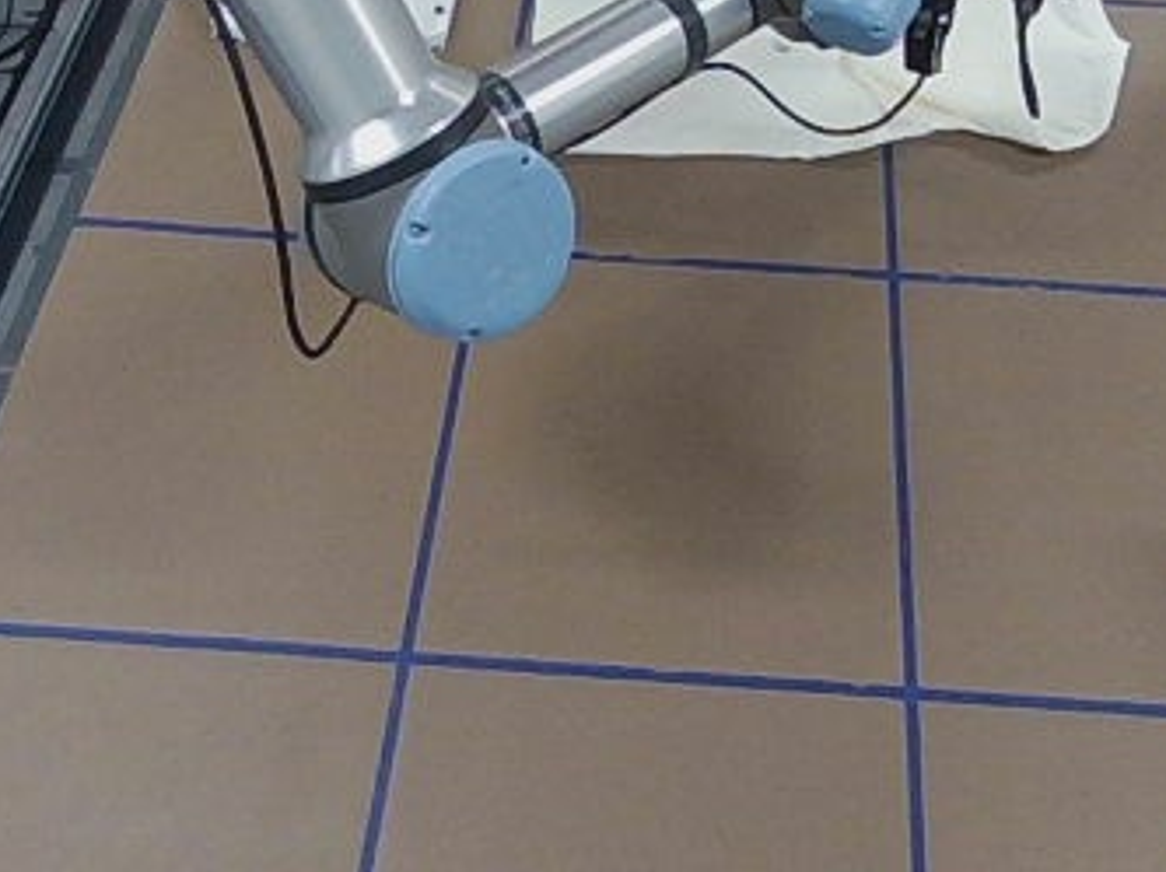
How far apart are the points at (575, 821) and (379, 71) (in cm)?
58.0
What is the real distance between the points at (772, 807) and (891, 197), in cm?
60.3
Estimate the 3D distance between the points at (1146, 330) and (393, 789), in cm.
77.4
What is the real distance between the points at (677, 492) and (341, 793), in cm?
35.5
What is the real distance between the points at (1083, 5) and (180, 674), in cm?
114.6
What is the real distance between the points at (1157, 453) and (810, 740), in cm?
40.5
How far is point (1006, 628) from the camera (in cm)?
103.7
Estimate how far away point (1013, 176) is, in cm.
131.4
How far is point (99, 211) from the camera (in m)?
1.28
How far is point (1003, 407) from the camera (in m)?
1.16
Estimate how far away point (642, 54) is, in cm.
95.0
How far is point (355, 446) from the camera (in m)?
1.13
